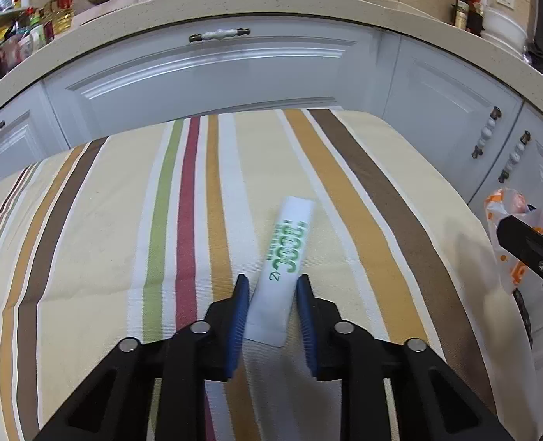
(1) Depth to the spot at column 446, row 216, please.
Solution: 162 millimeters
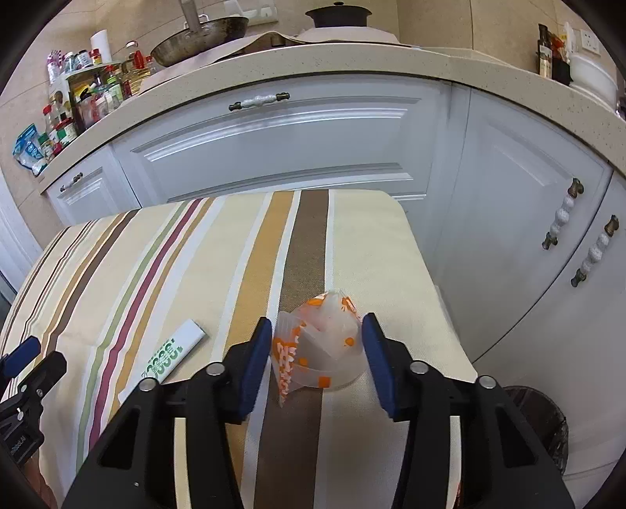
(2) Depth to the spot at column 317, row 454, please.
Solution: 90 millimeters
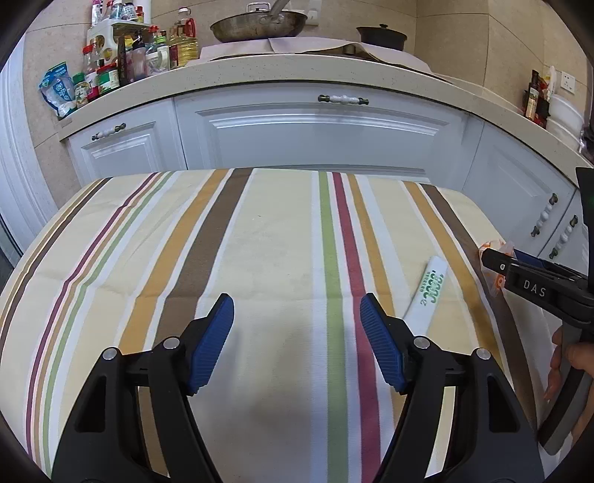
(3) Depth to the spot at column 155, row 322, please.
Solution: 144 millimeters
